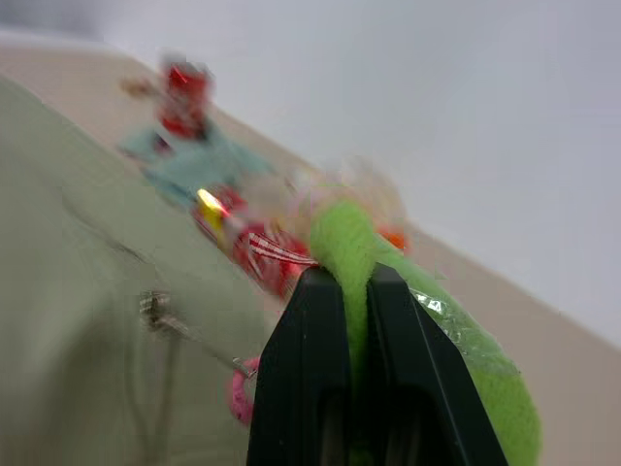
Would you say the spot located at (506,408) lies more than 2in from where the camera is? (Y/N)
Y
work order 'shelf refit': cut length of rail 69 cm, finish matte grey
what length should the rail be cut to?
the rail should be cut to 69 cm.
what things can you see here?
red cans, a bluish cloth, a green item in a gripper, a metal piece with a pink loop, some clear plastic
What depth would a depth sensor at the camera report for the point at (512,404)? A rough figure will do. Reply in plain English.
The z-distance from the camera to the point at (512,404) is 3in.
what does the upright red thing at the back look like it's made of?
it looks like a metal drink can.
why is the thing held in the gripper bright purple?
it isn't purple, the thing in the gripper is bright green.
please estimate depth for the point at (518,295)
A rough figure will do. Reply in plain English.
The point at (518,295) lies at roughly 21in from the camera.
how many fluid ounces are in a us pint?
there are 16 fluid ounces in a us pint.
From the camera's viewpoint, is the point at (317,159) closer in than the point at (404,334)? (Y/N)
N
